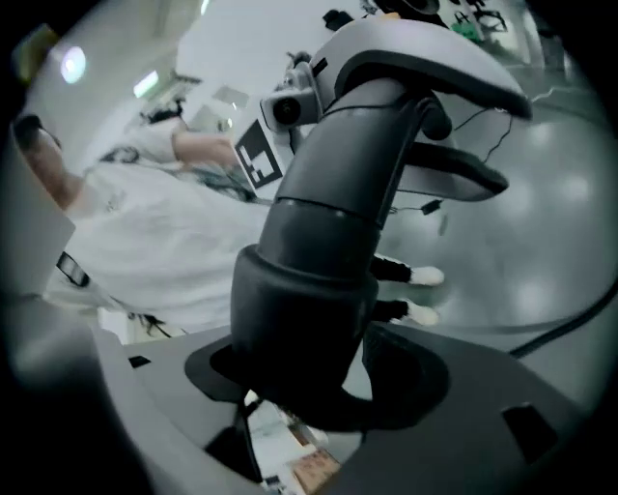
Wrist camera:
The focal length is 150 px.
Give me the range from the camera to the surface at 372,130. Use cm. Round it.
9 cm
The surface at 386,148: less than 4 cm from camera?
no
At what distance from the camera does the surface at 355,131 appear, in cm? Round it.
9 cm
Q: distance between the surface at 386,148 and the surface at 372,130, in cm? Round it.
2 cm
